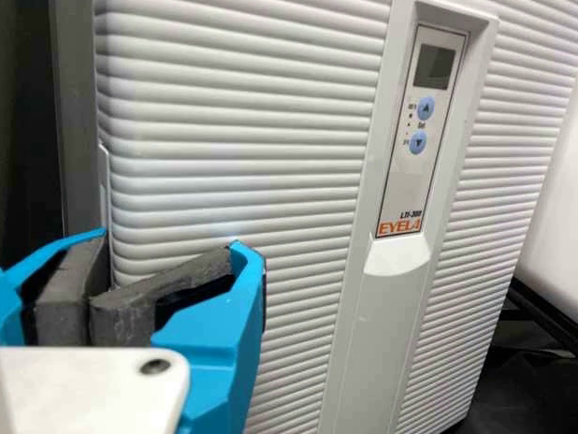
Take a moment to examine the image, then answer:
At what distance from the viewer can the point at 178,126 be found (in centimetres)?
16.6

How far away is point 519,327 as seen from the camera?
0.536m

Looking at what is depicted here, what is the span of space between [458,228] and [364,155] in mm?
107

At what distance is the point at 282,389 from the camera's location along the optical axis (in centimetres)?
24.7

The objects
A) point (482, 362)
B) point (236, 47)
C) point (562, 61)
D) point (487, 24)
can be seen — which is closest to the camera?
point (236, 47)

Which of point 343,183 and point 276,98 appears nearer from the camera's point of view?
point 276,98

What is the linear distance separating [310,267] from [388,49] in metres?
0.116

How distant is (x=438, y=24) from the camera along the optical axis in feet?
0.713

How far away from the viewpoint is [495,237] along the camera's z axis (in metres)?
0.315

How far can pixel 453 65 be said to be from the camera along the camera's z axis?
0.766 ft

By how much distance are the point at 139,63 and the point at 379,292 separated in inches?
7.28

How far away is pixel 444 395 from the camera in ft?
1.176

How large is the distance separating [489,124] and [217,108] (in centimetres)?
18.1

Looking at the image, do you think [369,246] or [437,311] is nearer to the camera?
[369,246]

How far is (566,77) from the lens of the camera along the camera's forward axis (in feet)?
0.957

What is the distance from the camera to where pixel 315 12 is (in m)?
0.178

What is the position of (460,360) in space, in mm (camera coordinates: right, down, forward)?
(141, 118, 352)

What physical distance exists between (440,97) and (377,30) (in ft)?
0.203

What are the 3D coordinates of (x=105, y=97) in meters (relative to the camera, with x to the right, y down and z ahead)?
(-0.070, -0.046, 0.160)

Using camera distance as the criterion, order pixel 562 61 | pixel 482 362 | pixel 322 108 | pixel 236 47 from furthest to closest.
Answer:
pixel 482 362, pixel 562 61, pixel 322 108, pixel 236 47

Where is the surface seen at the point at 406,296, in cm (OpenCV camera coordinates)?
(7.7, 5.2, 27.7)

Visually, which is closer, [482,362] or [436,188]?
[436,188]

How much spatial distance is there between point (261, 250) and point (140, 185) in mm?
66
